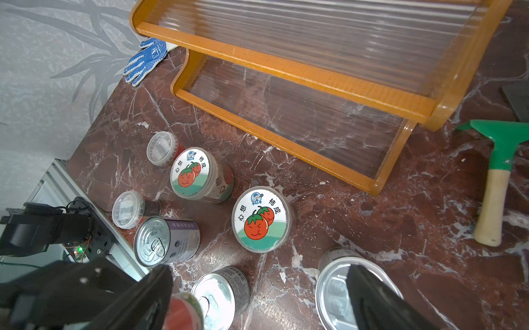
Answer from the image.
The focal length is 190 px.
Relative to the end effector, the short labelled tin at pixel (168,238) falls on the left.
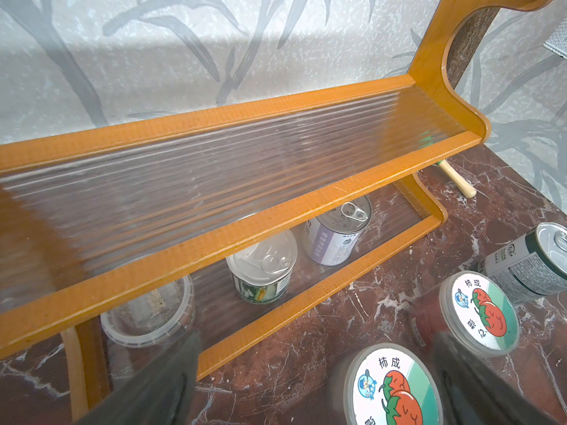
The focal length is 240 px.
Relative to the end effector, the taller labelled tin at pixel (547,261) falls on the right.
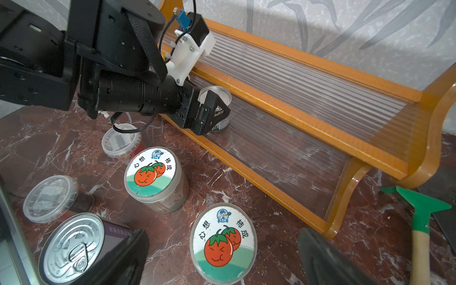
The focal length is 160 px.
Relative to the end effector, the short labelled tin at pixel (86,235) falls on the left.
